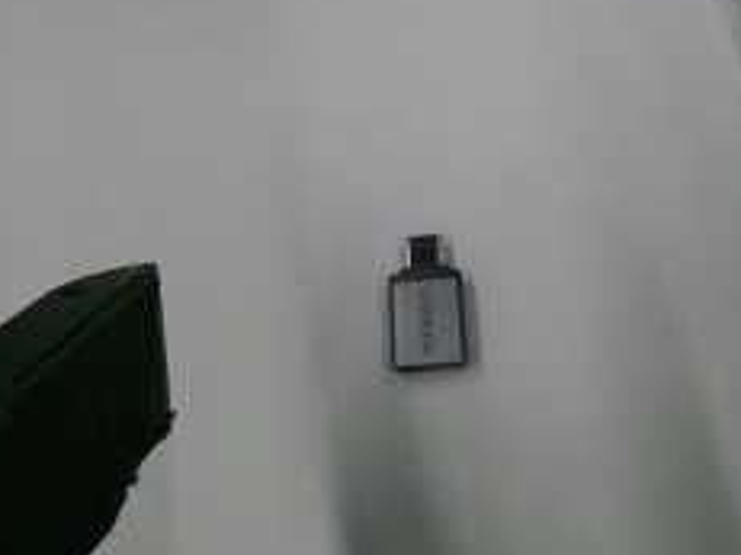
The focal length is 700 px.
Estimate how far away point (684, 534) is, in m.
0.121
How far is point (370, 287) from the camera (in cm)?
14.2
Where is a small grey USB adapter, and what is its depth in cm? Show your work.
Pixel: (425, 287)
Edge pixels: (421, 235), (430, 366)
Apparent size = √((430 - 421)² + (366 - 235)²) = 131 px
Actual size ≈ 2.6 cm
Depth = focal length × actual size / apparent size = 700 × 2.6 / 131 = 13.9 cm
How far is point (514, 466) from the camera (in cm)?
12.7
